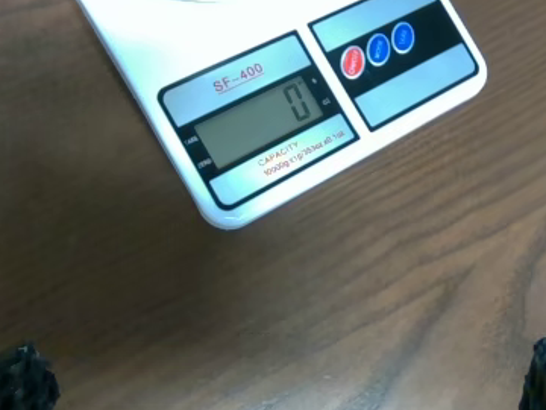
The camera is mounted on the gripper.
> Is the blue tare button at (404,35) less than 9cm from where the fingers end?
no
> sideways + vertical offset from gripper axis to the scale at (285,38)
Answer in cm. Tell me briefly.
Shift 0.2cm to the left and 4.3cm up.
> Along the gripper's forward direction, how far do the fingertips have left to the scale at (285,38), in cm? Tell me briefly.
15.1cm along the approach axis.
